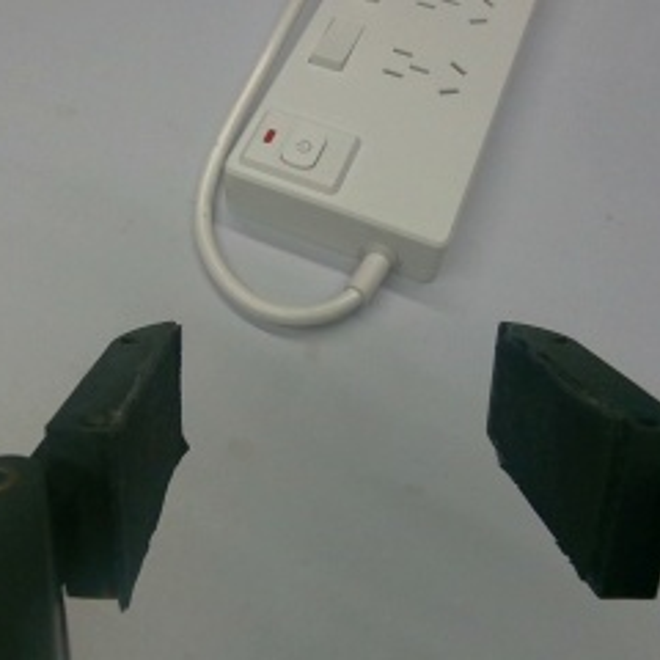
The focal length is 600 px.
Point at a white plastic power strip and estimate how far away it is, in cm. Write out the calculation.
Pixel: (353, 155)
Endpoints: (267, 89), (477, 163)
Span in the image = sqrt((477 - 267)^2 + (163 - 89)^2) = 223 px
Real span ≈ 8.5 cm
Depth = focal length * real span / span in the image = 600 * 8.5 / 223 = 22.9 cm
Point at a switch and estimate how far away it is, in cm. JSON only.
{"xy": [342, 34], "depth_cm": 24.5}
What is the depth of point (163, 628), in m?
0.177
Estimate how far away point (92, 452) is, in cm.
6.9
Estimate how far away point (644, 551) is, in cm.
7.2
